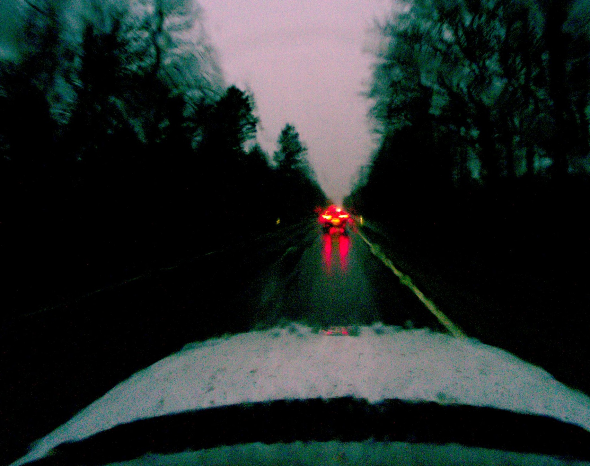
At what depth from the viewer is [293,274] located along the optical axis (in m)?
7.53

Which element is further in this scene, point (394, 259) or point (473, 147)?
point (473, 147)

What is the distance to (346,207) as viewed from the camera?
2130 centimetres

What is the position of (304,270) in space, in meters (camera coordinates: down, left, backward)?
(0.95, -0.27, -8.08)

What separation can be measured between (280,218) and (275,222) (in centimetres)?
63

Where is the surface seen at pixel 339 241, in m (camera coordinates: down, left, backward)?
(0.63, -3.13, -21.58)

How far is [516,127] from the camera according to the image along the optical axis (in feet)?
48.6

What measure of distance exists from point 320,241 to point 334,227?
1370 mm

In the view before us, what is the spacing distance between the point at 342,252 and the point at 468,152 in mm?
11582

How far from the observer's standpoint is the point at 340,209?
21.4 meters

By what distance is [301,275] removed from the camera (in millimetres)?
7605

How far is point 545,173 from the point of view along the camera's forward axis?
1469 cm

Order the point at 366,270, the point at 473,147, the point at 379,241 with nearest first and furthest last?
the point at 366,270, the point at 379,241, the point at 473,147

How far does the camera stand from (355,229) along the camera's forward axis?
21.4 metres

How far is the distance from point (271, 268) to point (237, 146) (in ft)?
62.0

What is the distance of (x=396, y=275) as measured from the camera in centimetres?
751

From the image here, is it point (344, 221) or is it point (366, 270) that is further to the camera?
point (344, 221)

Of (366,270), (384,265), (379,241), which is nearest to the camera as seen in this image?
(366,270)

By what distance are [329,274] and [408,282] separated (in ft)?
5.93

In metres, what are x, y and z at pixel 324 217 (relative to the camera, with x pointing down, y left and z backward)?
(-1.07, -2.09, -21.64)

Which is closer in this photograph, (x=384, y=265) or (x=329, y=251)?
(x=384, y=265)

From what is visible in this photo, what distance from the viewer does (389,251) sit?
11.3m

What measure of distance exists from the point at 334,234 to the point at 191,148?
13356mm
